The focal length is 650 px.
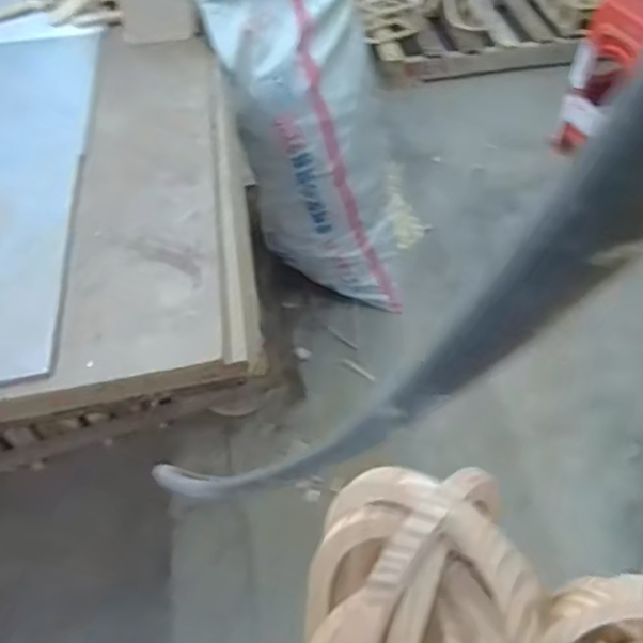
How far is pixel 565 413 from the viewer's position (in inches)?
57.02

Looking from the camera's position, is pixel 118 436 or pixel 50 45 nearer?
pixel 50 45

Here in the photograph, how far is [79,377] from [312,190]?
2.585ft

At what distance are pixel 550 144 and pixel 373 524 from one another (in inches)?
73.10

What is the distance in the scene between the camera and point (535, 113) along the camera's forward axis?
2014mm

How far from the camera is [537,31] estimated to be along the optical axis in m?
2.568

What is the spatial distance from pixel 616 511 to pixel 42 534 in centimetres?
119.2

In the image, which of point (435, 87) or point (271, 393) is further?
point (435, 87)

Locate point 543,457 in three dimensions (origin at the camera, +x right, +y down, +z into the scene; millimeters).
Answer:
(486, 296, 1388)

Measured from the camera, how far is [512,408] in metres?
1.475

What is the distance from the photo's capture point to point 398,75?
234.6 centimetres

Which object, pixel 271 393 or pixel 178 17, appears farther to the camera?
pixel 271 393

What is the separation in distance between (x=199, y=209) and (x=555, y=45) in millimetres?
1900

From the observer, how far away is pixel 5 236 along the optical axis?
0.950 metres

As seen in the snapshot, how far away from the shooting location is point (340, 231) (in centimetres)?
152.2

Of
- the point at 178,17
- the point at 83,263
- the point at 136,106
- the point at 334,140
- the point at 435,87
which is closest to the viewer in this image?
the point at 83,263

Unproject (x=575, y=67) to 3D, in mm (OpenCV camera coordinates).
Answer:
(771, -771, 1855)

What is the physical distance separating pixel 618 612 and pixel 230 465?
1234 mm

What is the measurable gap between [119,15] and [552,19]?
1.835 m

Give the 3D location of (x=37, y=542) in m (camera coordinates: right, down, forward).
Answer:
(-0.570, 0.447, 1.437)

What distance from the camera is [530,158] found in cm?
200.3

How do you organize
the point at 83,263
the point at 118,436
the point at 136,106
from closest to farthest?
the point at 83,263 → the point at 136,106 → the point at 118,436

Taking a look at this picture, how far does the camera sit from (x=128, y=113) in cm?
108.6
